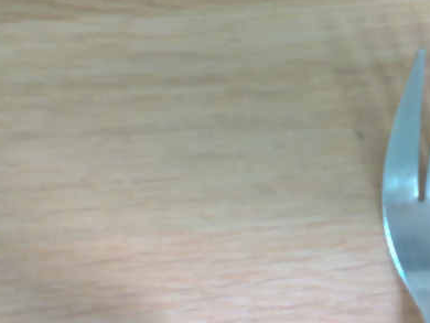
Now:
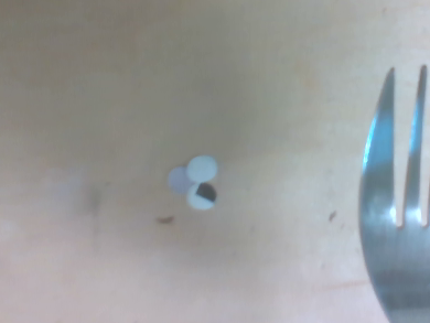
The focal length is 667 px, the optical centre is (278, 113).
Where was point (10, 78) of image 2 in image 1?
out of view
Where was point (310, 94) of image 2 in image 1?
out of view
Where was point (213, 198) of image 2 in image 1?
out of view
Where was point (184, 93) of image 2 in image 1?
out of view
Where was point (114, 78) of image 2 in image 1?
out of view
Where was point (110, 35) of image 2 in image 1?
out of view
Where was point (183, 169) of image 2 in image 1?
out of view
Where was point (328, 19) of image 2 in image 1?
out of view
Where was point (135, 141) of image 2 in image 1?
out of view
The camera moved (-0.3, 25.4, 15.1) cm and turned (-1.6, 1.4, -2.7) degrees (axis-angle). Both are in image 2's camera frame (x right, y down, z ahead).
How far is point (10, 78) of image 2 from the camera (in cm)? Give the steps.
Same point in image 1: out of view, so can't triangulate
Estimated depth ≈ 20.4 cm
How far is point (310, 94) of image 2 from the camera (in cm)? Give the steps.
Same point in image 1: out of view, so can't triangulate
Estimated depth ≈ 20.8 cm
